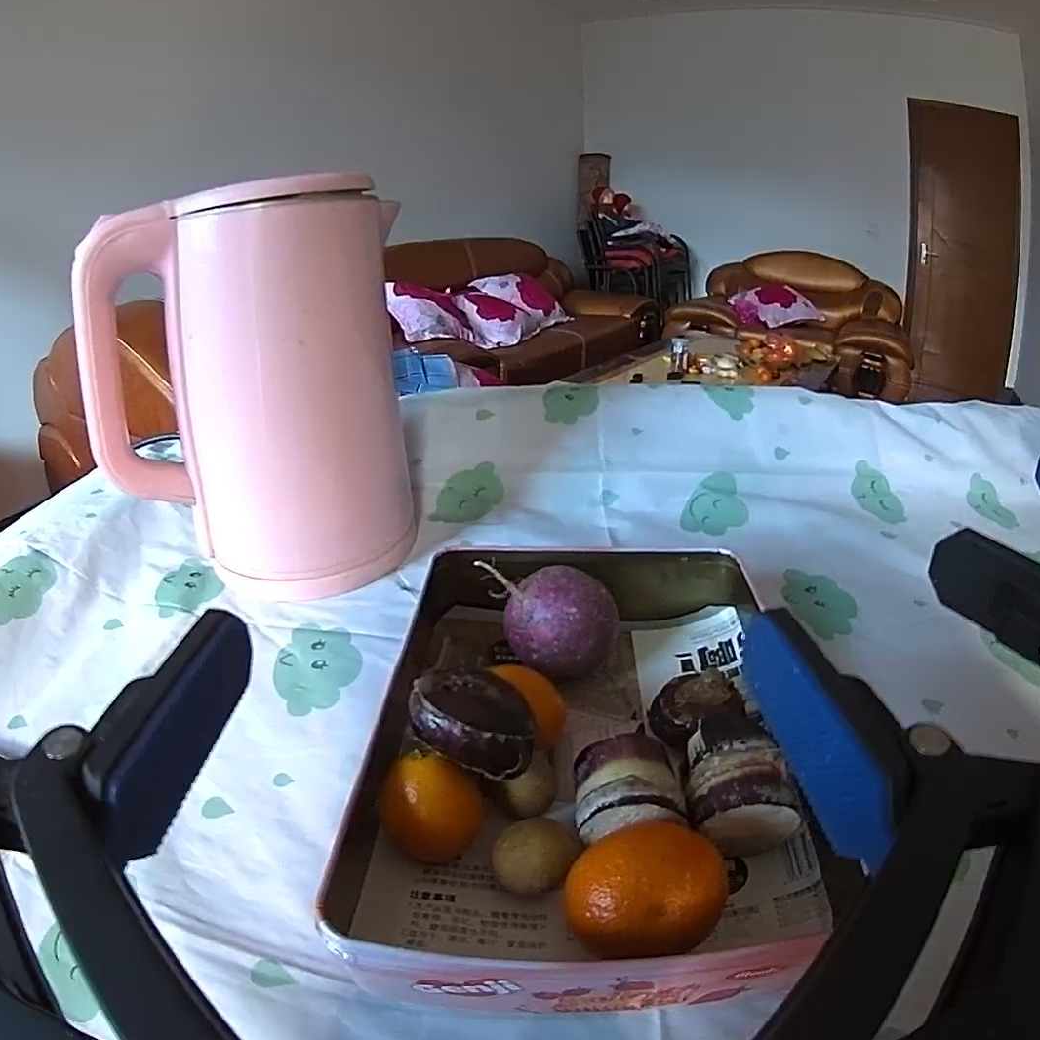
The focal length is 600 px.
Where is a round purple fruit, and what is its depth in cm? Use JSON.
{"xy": [561, 621], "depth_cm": 23.7}
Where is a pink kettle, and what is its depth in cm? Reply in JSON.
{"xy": [293, 382], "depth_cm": 29.4}
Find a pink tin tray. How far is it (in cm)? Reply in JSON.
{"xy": [376, 753], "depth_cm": 16.9}
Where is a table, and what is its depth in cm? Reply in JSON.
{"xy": [610, 460], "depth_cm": 43.3}
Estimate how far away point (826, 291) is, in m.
3.304
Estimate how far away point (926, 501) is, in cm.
38.9
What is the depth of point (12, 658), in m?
0.230
